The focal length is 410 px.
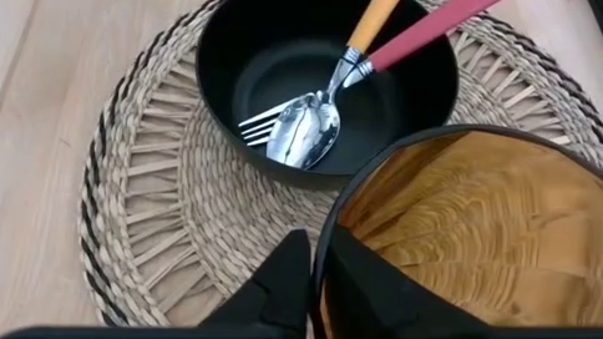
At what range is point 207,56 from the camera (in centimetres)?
25.5

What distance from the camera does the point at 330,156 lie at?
27.8 cm

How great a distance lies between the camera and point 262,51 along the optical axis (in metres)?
0.310

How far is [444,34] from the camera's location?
26.6 cm

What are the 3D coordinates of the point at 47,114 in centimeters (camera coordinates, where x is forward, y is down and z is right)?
(28.8, -4.2, -19.1)

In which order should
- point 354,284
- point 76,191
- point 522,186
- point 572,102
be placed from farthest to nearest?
point 572,102 → point 76,191 → point 522,186 → point 354,284

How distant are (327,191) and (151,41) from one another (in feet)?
0.637

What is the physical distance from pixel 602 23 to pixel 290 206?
33.1 cm

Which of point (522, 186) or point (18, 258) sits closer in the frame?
point (522, 186)

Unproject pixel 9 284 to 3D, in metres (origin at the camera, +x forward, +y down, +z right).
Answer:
(0.233, 0.071, -0.181)

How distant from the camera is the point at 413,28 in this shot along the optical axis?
10.42 inches

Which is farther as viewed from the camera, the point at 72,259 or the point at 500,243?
the point at 72,259

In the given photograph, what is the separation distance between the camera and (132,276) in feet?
0.787

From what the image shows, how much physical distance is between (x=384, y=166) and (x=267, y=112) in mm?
190

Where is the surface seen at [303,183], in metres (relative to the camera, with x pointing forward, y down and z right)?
(0.237, 0.008, 0.001)

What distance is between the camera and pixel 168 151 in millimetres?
280

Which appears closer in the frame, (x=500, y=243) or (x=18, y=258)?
(x=500, y=243)

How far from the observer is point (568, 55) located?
0.359m

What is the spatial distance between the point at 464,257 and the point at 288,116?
16.9cm

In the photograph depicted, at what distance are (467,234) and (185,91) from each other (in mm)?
235

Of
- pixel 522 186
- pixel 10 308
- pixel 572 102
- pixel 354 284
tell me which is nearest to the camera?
pixel 354 284

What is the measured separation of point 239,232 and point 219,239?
0.014m

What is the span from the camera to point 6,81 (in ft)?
0.977
